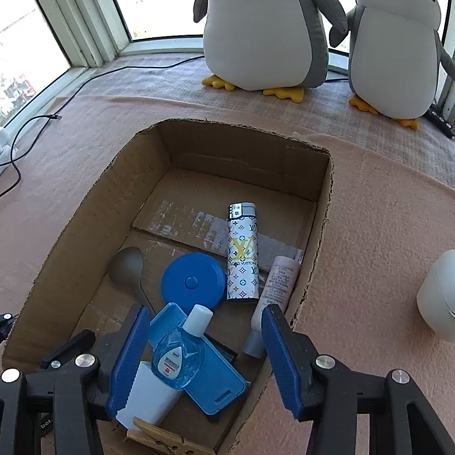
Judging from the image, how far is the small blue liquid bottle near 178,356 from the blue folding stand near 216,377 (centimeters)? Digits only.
3.0
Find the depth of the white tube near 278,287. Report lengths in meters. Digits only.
0.171
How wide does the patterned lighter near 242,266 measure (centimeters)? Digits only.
2.2
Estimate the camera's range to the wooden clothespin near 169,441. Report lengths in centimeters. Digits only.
13.1
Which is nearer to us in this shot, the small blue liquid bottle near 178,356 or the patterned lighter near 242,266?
small blue liquid bottle
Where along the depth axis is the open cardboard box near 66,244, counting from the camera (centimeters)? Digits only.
18.7
